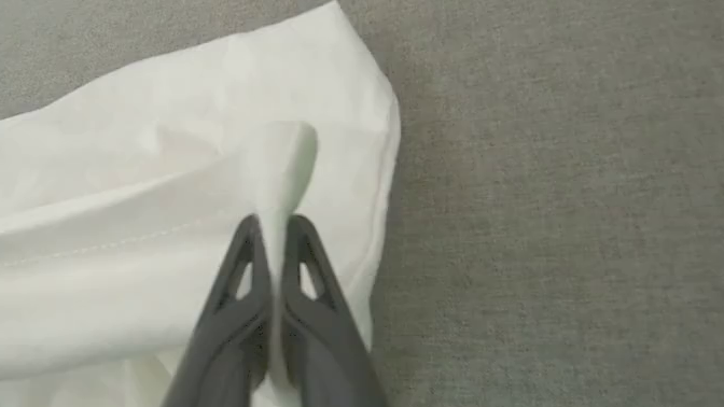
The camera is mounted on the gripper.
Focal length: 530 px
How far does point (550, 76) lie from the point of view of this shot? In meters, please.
approximately 0.215 m

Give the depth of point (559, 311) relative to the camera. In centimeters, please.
approximately 18.2 cm

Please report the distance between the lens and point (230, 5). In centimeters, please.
approximately 28.9 cm

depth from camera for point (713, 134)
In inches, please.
approximately 7.6 in

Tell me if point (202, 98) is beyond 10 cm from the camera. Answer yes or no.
yes

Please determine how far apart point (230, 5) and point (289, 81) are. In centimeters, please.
approximately 9.5 cm

